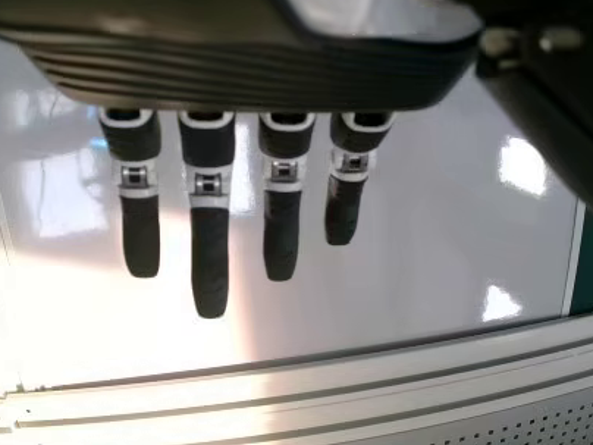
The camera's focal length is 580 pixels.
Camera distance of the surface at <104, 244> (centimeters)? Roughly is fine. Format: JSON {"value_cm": 54}
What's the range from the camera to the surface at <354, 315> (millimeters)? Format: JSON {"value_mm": 616}
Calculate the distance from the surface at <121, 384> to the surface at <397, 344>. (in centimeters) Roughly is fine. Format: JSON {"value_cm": 31}
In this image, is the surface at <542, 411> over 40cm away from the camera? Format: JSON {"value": true}
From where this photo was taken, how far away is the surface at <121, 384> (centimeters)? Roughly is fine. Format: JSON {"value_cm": 60}
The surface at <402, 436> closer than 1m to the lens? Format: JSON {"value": true}
